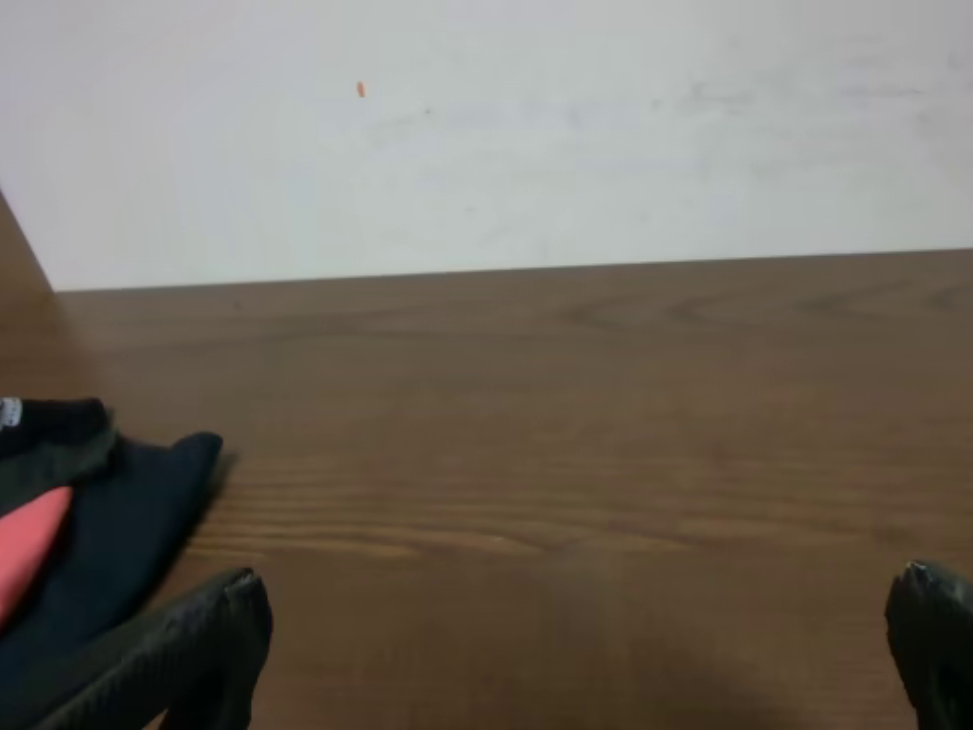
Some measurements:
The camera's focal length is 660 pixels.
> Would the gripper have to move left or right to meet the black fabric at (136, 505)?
Going by the photo, left.
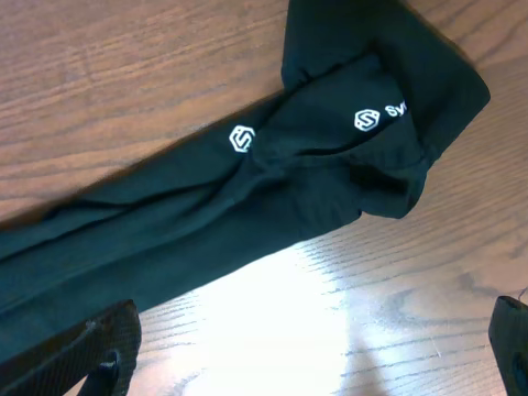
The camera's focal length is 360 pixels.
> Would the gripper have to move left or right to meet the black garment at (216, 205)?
Going by the photo, left.
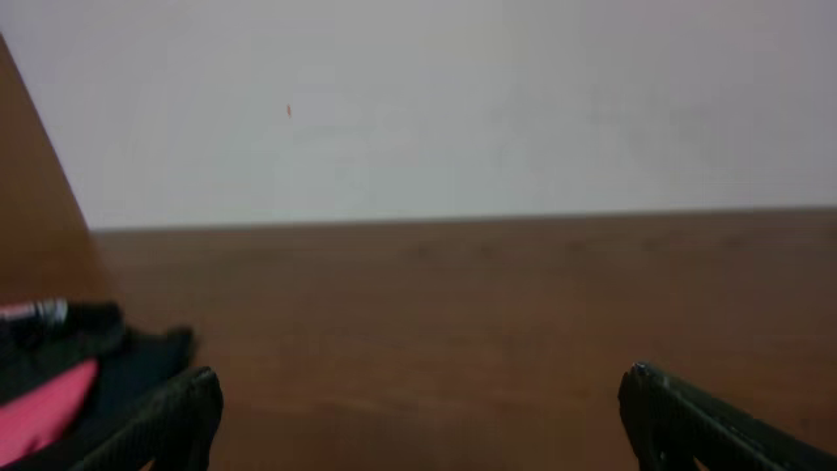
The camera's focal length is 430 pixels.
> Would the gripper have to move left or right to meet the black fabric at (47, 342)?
Going by the photo, left.
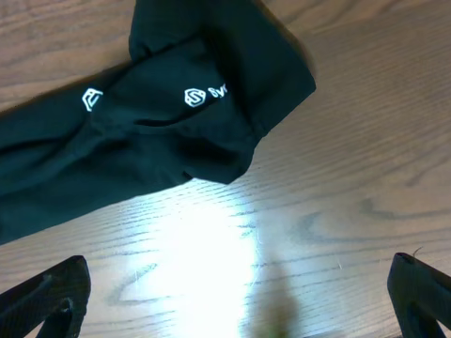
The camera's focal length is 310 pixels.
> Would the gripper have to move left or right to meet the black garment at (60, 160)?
Going by the photo, left.
